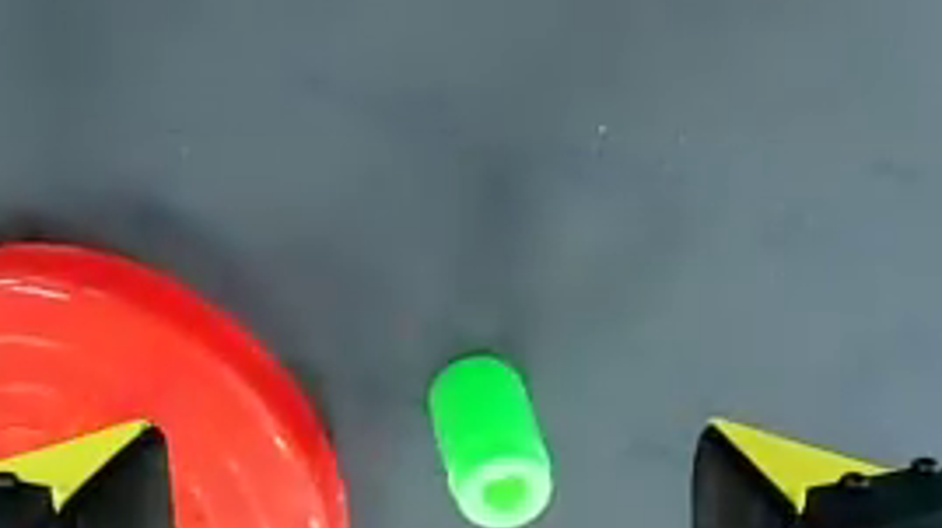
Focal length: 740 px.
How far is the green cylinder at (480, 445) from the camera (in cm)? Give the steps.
Physical size ≈ 2.4 cm
Edge pixels: (442, 457), (536, 429)
Apparent size = sqrt((536 - 442)^2 + (457 - 429)^2) = 98 px
Depth = focal length * physical size / apparent size = 740 * 2.4 / 98 = 18.1 cm
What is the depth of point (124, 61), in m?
0.19
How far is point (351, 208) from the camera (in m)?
0.20
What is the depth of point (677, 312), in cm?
21.5
